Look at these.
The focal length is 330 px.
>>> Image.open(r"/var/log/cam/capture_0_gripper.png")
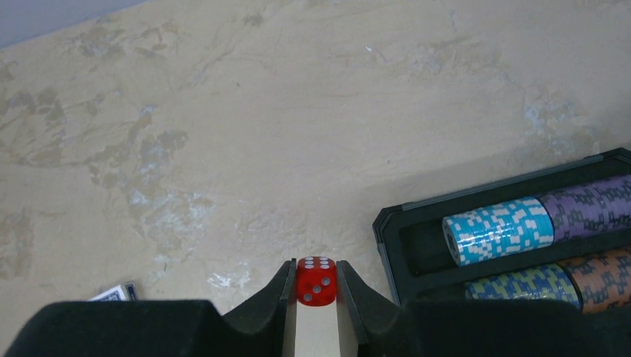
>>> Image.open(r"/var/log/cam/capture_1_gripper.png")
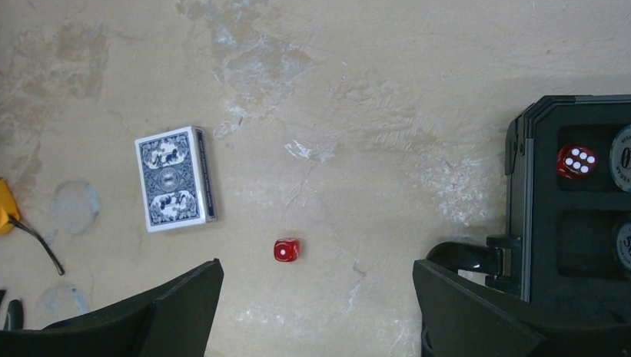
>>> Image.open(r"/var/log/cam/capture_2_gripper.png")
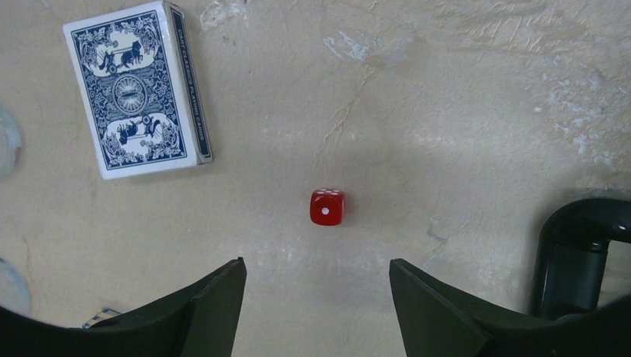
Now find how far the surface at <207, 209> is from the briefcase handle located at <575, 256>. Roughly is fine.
204 mm.

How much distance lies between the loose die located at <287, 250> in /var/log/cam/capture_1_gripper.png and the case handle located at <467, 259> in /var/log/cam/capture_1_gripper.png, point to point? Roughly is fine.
139 mm.

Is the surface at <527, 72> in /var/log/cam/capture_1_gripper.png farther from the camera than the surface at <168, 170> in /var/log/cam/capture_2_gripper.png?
Yes.

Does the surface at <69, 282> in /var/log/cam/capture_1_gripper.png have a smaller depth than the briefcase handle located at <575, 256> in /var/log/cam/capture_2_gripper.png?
No.

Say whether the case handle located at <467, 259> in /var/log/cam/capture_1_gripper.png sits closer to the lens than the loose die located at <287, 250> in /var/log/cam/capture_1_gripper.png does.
Yes.

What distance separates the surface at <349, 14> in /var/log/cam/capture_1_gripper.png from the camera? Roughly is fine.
289 mm.

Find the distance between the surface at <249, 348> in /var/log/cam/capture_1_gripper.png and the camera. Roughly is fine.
307 mm.

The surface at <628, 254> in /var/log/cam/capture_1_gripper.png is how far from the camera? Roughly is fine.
190 mm.

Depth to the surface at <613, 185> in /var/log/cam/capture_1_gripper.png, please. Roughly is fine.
205 mm.

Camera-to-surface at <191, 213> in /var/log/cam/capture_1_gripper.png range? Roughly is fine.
304 mm.

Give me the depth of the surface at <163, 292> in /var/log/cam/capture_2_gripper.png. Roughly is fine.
231 mm.

